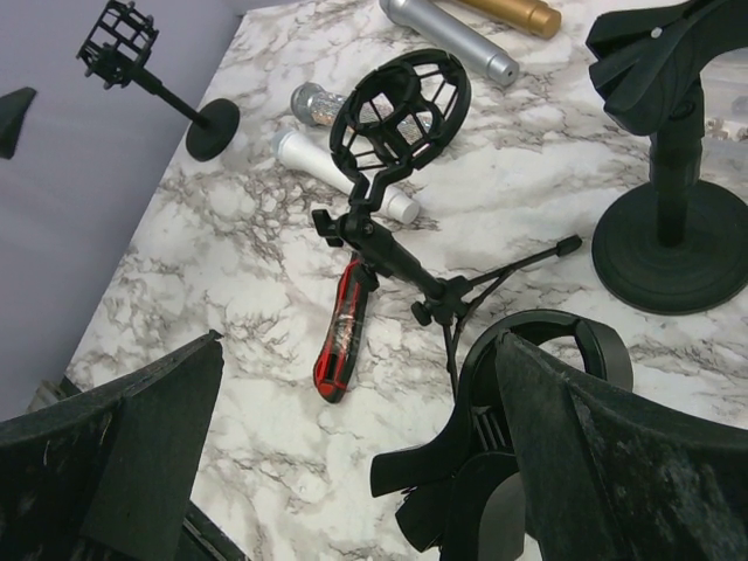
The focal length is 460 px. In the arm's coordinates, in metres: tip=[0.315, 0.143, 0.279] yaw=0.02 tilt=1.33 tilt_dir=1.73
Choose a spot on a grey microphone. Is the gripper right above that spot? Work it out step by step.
Grey microphone: at (482, 55)
Where the gripper would land: (534, 427)
Offset right in the picture ≈ 0.008 m (measured in the arm's xy plane; from this camera angle, the point appears left of the landing spot)
Offset up in the picture ≈ 0.367 m
Picture right, in the arm's axes = (cos(yaw), sin(yaw)) = (cos(0.02), sin(0.02)) = (1.000, 0.020)
Picture up, in the arm's axes = (-sin(yaw), cos(yaw)) = (-0.020, 1.000)
Move = offset right × picture right + offset up × picture up = 0.008 × (1.000, 0.020) + 0.367 × (-0.020, 1.000) = (0.001, 0.367) m
Goal = tip + move = (0.315, 0.143) + (0.001, 0.367) = (0.316, 0.510) m
Length of the move = √(0.001² + 0.367²) = 0.367 m
Lined up (within 0.02 m)? 0.367 ≥ 0.02, so no
